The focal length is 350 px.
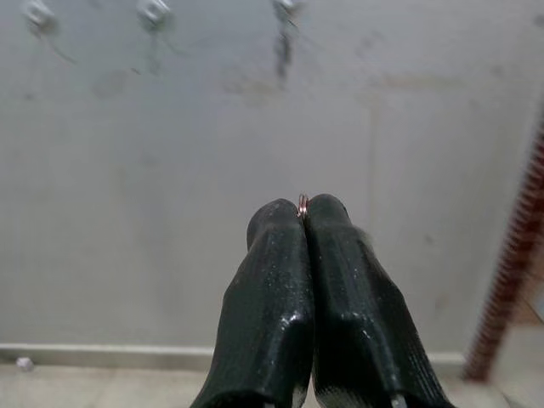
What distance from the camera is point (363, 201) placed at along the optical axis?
2.374 feet

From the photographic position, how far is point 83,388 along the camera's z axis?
3.130 feet

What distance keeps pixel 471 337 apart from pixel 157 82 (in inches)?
36.68

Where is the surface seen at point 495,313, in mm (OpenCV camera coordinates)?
(528, 268, 799)

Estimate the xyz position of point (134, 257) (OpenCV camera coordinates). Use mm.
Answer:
(-331, 143, 833)

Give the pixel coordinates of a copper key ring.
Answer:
[303, 201]

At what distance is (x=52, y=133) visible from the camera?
756mm

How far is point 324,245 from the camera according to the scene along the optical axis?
70 mm

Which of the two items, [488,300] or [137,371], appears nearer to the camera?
[488,300]

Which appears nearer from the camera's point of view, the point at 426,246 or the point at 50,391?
the point at 426,246

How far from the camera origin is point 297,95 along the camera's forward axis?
0.64 meters

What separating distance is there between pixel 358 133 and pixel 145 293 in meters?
0.65

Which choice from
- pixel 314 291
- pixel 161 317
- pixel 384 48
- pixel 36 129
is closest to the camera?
pixel 314 291

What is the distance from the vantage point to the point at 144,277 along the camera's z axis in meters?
0.85

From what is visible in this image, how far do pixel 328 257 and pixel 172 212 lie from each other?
2.479 ft

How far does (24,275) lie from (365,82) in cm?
93.8

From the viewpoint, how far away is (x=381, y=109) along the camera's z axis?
637 millimetres

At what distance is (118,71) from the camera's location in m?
0.66
